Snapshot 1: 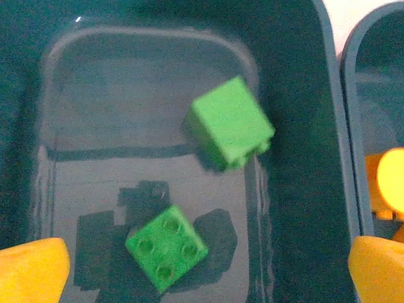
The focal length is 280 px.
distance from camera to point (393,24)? It's 151 mm away.
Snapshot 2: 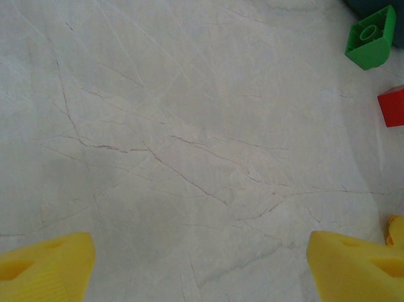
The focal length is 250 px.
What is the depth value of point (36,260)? It's about 69 mm away.
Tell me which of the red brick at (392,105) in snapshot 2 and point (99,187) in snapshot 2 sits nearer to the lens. I'd say point (99,187) in snapshot 2.
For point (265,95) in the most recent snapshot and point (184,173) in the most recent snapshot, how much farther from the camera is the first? Around 28 mm deeper.
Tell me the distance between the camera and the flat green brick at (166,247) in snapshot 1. About 144 mm from the camera.
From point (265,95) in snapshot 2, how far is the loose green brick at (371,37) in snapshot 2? ~110 mm
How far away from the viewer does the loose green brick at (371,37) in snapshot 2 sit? Its depth is about 199 mm.
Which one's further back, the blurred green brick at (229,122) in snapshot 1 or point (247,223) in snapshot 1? It's point (247,223) in snapshot 1.
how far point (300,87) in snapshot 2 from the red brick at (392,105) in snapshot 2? Around 102 mm, point to point.
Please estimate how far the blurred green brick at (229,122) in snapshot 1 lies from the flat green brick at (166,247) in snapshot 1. ~73 mm
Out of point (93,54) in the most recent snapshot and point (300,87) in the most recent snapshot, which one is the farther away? Point (300,87) in the most recent snapshot is more distant.
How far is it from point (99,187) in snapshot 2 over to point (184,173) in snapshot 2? I'd say 48 mm.
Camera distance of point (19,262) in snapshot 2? Point (19,262) in snapshot 2 sits about 70 mm away.
